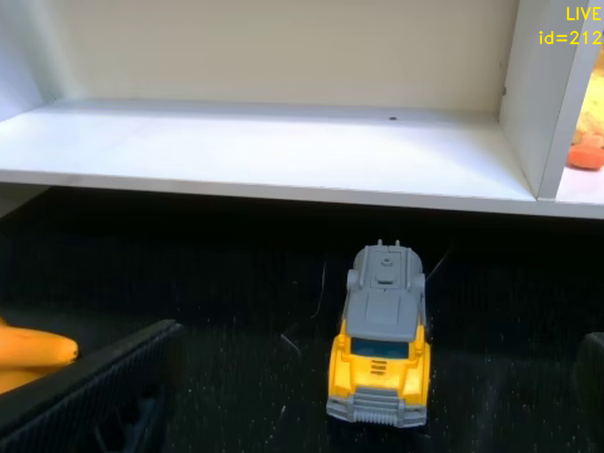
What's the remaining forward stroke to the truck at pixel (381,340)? 0.097 meters.
